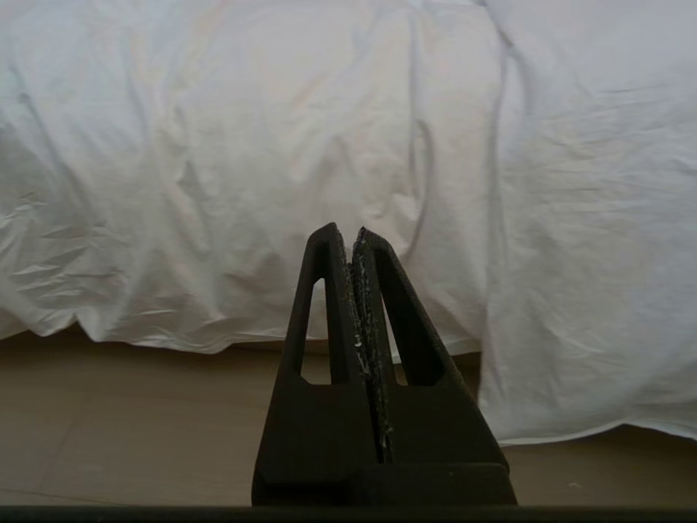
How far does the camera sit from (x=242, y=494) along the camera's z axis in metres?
0.762

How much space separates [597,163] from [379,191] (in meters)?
0.227

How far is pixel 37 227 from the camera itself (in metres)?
0.614

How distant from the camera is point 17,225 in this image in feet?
2.025

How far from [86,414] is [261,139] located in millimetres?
652

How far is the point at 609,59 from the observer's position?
0.500 m

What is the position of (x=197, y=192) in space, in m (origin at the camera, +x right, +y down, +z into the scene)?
(-0.182, -0.082, 0.552)

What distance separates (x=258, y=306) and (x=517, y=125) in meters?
0.396

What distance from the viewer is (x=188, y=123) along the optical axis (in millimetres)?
545

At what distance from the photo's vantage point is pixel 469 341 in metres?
0.648

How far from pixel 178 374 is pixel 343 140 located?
24.30 inches

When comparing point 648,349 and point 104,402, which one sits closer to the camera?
point 648,349

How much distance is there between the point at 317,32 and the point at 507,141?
0.285 meters

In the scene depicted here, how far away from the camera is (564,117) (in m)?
0.500

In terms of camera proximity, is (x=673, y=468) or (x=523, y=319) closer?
(x=523, y=319)

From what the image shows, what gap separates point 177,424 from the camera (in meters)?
0.840

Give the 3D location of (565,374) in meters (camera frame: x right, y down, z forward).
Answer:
(0.252, 0.132, 0.562)

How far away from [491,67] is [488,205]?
0.156m

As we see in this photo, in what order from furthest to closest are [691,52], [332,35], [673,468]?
[673,468] → [332,35] → [691,52]

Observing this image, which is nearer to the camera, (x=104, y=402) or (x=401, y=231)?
(x=401, y=231)

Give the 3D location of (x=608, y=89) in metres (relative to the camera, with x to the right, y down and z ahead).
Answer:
(0.262, -0.174, 0.492)

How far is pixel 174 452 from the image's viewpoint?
803 mm

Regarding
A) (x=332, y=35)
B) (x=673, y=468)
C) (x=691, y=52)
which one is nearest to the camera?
(x=691, y=52)
